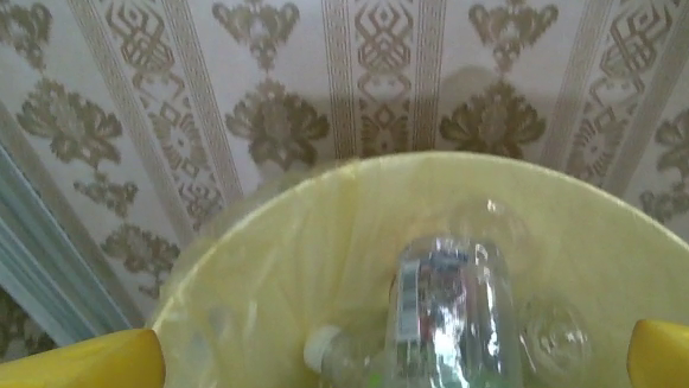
the yellowish bag at (x=238, y=285) left or right of hand	Left.
the white-capped bottle at (x=323, y=350) up/down from approach axis (gripper frame)	Down by 7 inches.
gap fingertips the bin at (x=357, y=191)	7 inches.
required lateral move for the white-capped bottle at (x=323, y=350)	Left.
